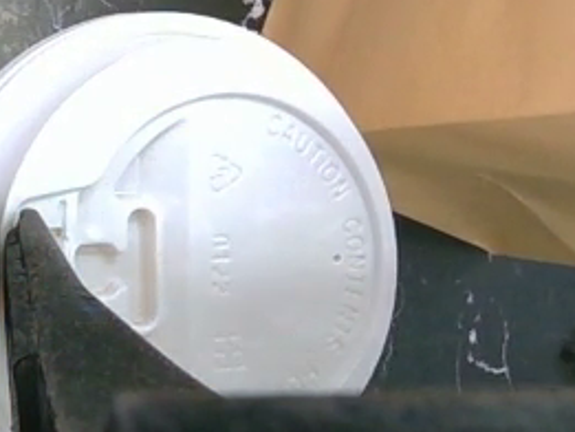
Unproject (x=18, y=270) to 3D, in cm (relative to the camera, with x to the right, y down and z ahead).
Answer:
(-3.2, 0.7, 11.5)

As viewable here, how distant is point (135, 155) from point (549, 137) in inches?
3.36

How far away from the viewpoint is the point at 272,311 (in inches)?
6.94

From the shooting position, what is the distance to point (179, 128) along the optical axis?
0.161 metres

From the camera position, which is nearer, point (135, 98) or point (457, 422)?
point (457, 422)

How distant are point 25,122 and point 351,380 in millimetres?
78

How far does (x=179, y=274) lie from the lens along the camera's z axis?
0.542 feet

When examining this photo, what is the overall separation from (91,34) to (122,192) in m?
0.029

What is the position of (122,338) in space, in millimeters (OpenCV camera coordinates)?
(-16, 12, 94)

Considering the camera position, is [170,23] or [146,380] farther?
[170,23]

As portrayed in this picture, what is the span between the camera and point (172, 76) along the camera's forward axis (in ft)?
0.526

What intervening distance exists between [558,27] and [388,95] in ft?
0.159

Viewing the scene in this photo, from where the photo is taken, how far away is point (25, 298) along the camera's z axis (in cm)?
10.4

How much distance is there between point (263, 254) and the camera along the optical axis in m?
0.174

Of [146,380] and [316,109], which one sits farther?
[316,109]

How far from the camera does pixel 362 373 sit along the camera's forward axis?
0.621 feet

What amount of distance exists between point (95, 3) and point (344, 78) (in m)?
0.092

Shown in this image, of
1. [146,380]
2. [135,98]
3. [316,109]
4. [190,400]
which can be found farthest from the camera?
[316,109]

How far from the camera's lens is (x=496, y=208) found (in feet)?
1.037

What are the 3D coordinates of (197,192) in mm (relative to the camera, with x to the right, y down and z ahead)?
(-15, -4, 165)

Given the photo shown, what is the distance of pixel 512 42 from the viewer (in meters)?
0.203

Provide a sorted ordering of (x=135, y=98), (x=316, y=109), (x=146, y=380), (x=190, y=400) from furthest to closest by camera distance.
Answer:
(x=316, y=109)
(x=135, y=98)
(x=146, y=380)
(x=190, y=400)

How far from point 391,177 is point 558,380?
0.389 feet
